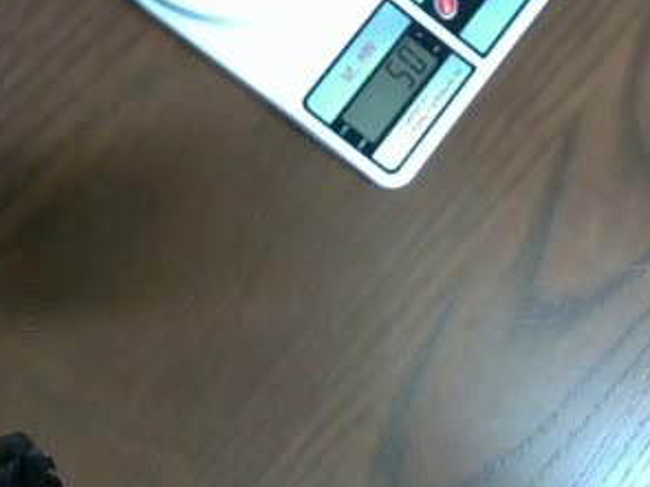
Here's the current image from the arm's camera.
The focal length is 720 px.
I'm wondering how far the spot at pixel x=598, y=168 is from the spot at pixel x=490, y=197. [meters] Digits only.
0.06
Please tell me the depth of the spot at pixel x=648, y=104 as seen from the camera. [meters] Digits only.
0.35
Is the spot at pixel x=490, y=197 further back in the scene than the spot at pixel x=12, y=481?
Yes
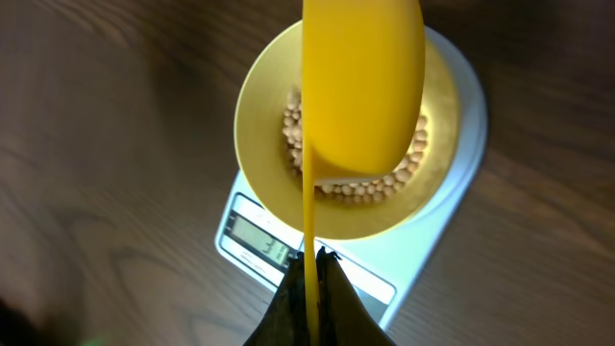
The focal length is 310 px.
I'm wondering how far the spot at pixel x=333, y=228 is from the spot at pixel x=86, y=37. [meters] Digits only.
0.37
Please tell me the depth of the spot at pixel x=195, y=205 as seen from the camera. [meters] Digits only.
0.30
Is the spot at pixel x=86, y=37 further back in the scene than the spot at pixel x=444, y=314?
Yes
